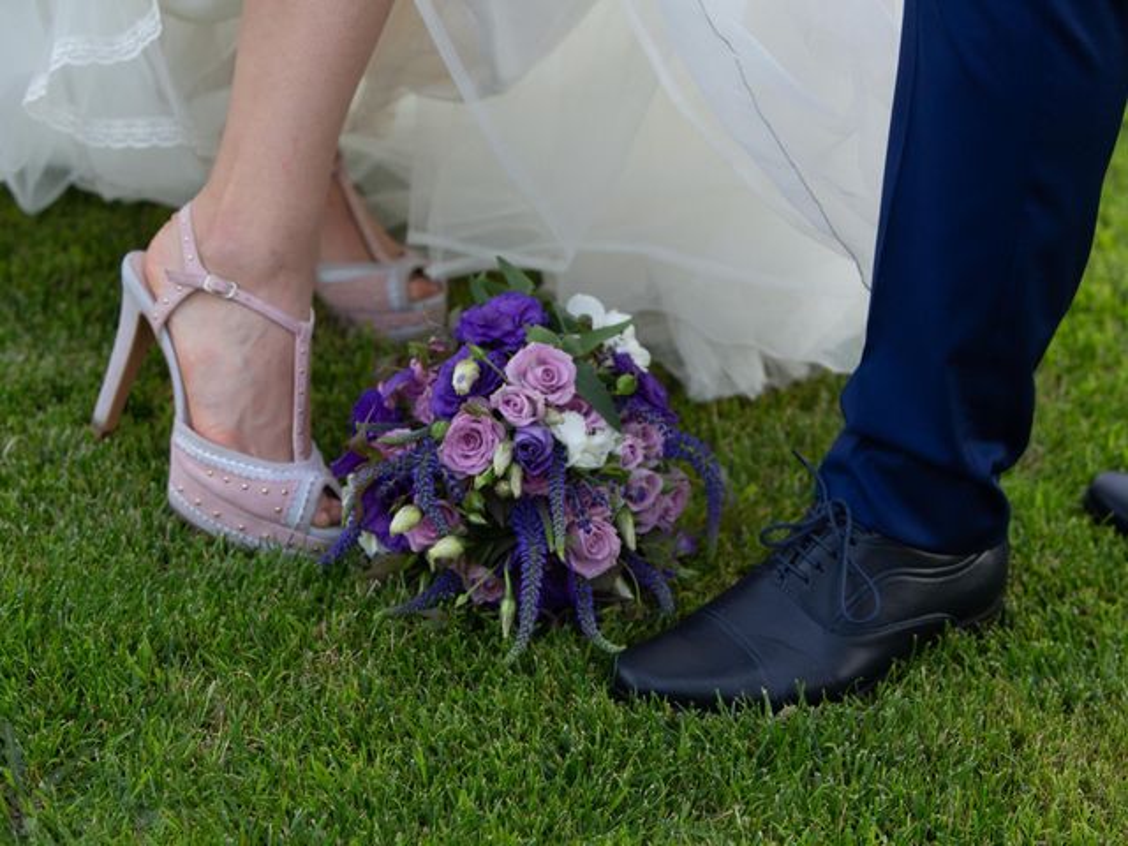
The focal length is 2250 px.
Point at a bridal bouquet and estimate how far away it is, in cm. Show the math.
Location: (526, 464)
Edges: (353, 429), (719, 503)
Apparent size = √((719 − 353)² + (503 − 429)²) = 373 px
Real size ≈ 25.0 cm
Distance = focal length × real size ÷ apparent size = 2250 × 25.0 ÷ 373 = 150.8 cm
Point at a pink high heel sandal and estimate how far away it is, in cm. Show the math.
Location: (200, 460)
Edges: (133, 252), (288, 549)
Apparent size = √((288 − 133)² + (549 − 252)²) = 335 px
Real size ≈ 23.5 cm
Distance = focal length × real size ÷ apparent size = 2250 × 23.5 ÷ 335 = 157.8 cm
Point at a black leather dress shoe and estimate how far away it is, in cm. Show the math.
Location: (815, 617)
Edges: (614, 684), (1005, 557)
Apparent size = √((1005 − 614)² + (684 − 557)²) = 411 px
Real size ≈ 26.8 cm
Distance = focal length × real size ÷ apparent size = 2250 × 26.8 ÷ 411 = 146.7 cm
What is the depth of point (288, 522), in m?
1.592
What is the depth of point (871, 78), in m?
1.547
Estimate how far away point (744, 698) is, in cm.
143.4
